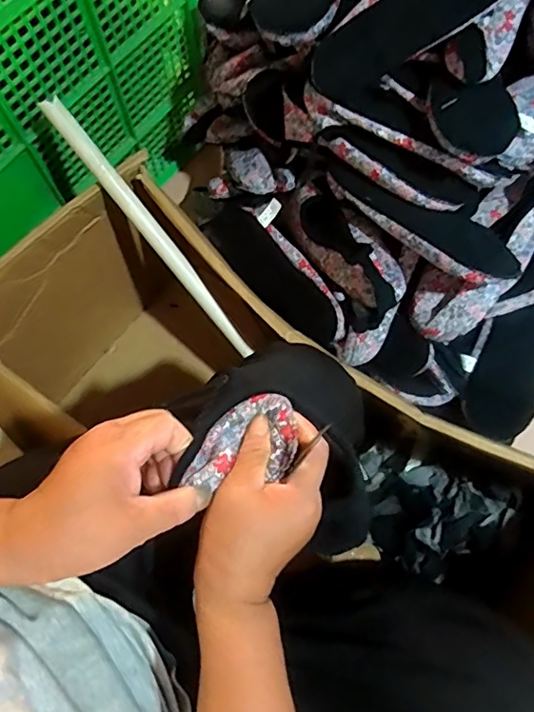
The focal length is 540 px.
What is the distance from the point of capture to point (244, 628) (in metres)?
0.332

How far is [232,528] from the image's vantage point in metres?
0.344

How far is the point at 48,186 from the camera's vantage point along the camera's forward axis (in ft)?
2.477

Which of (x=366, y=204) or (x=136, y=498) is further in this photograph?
(x=366, y=204)

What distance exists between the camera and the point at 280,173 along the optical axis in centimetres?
76.9

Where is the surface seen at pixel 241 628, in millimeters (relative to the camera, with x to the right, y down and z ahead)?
(-16, 166, 332)

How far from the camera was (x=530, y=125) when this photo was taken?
599mm

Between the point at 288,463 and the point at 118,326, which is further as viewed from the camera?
the point at 118,326

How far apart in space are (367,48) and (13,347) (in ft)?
1.950

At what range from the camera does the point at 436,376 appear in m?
0.714

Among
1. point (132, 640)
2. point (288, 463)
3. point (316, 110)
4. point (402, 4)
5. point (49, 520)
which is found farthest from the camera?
point (316, 110)

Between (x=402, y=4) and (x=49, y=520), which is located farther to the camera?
(x=402, y=4)

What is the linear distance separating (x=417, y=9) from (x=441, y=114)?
0.368 feet

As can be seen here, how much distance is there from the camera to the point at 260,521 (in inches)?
13.57

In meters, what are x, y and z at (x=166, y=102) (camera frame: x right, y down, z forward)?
(-0.164, -0.411, 0.866)

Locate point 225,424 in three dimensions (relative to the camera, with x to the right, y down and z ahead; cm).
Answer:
(-2.9, 4.7, 37.6)

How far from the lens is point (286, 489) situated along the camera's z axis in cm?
35.0

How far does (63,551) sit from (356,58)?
0.558 metres

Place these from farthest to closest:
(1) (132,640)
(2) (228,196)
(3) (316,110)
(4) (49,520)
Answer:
(2) (228,196) > (3) (316,110) > (1) (132,640) > (4) (49,520)

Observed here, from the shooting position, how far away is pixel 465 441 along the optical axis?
0.592 meters

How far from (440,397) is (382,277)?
0.211 metres

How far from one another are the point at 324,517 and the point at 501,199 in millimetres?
513

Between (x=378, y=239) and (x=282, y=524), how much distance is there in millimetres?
440
